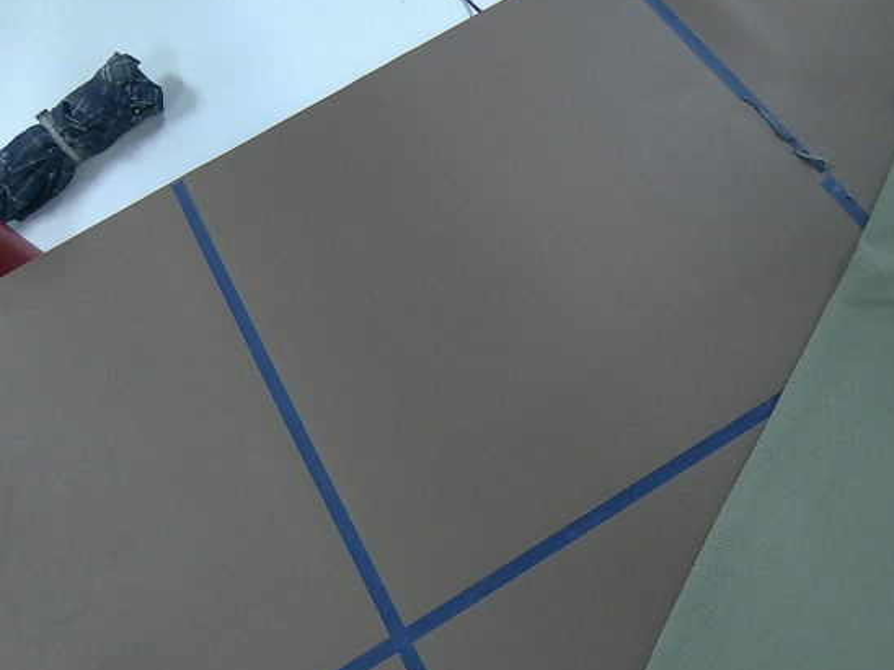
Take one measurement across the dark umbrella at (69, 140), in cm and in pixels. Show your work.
Physical size ≈ 5.8 cm
Opposite edges: (45, 110), (84, 159)
Apparent size = √((84 - 45)² + (159 - 110)²) = 63 px
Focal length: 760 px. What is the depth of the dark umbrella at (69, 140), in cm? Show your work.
Distance from the camera = focal length × physical size / apparent size = 760 × 5.8 / 63 = 70.0 cm
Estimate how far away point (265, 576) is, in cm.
47.7
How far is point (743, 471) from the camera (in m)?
0.464
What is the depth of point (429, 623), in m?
0.454
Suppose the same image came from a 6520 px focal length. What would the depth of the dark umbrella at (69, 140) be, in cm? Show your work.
Distance from the camera = focal length × physical size / apparent size = 6520 × 5.8 / 63 = 600.3 cm
